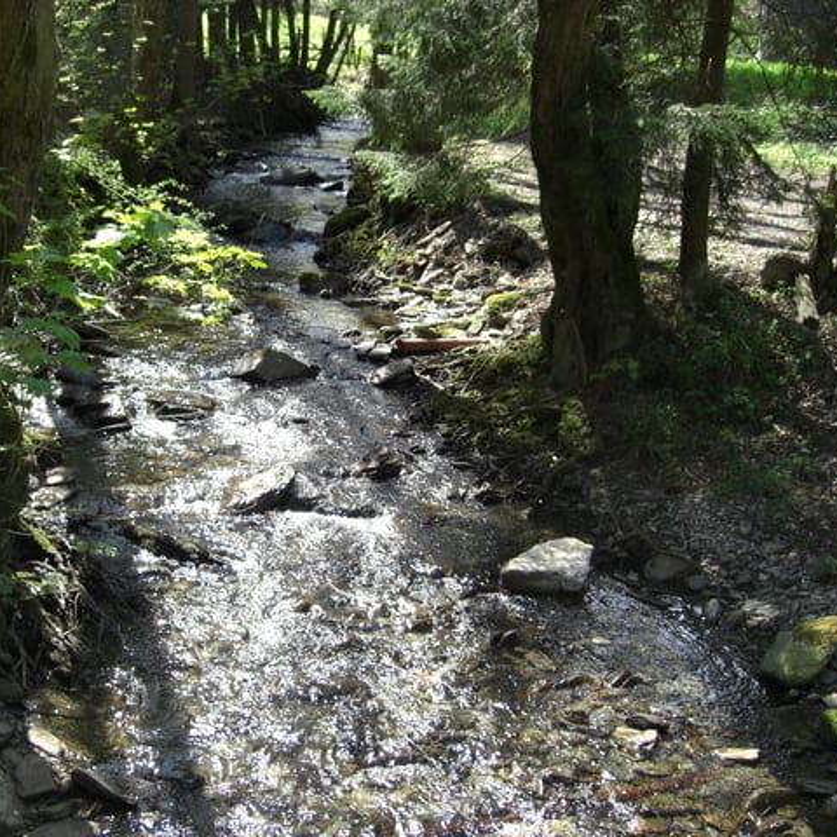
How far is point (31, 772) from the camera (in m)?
4.832
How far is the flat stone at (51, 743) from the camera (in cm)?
510.0
